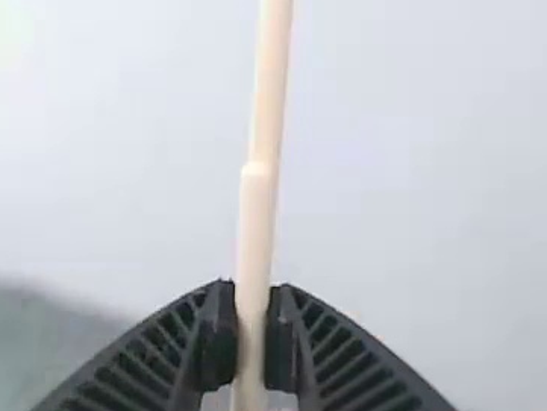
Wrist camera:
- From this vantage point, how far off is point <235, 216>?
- 530 millimeters.
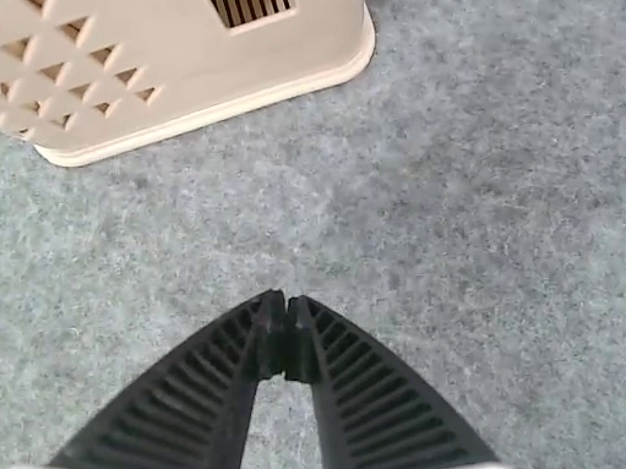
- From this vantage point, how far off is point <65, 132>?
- 207 millimeters.
